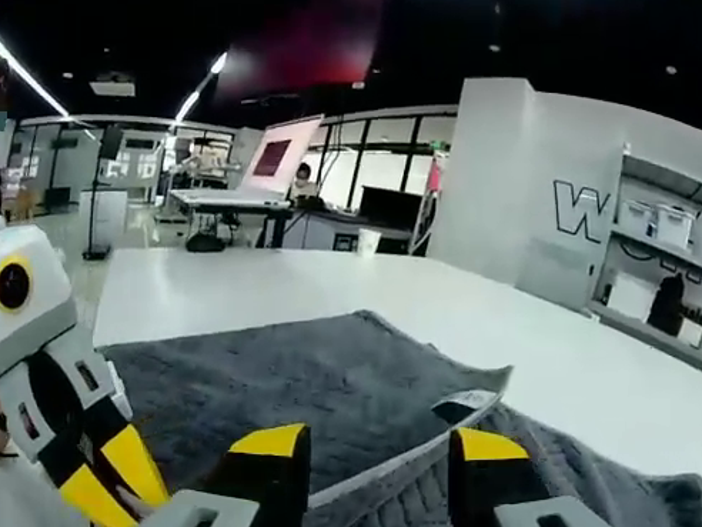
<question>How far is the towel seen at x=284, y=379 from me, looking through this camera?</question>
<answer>~23.1 centimetres</answer>
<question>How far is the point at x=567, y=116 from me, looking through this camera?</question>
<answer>~204.6 centimetres</answer>
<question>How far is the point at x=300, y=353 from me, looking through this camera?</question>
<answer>~27.6 centimetres</answer>
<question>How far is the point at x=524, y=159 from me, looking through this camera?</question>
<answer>~227.7 centimetres</answer>
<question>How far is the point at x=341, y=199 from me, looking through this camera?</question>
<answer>~496.6 centimetres</answer>
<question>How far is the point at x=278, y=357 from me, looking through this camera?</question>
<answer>~26.1 centimetres</answer>
